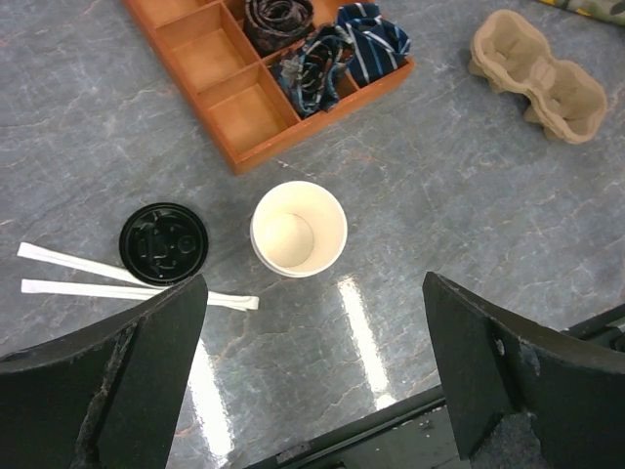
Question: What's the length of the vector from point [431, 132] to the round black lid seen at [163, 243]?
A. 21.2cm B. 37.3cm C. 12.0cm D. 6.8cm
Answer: B.

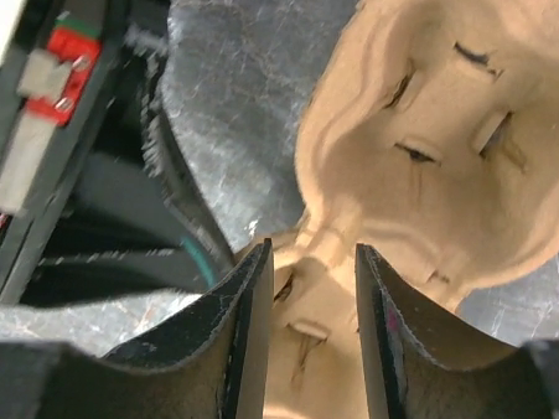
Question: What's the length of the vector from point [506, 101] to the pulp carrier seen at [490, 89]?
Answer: 0.8cm

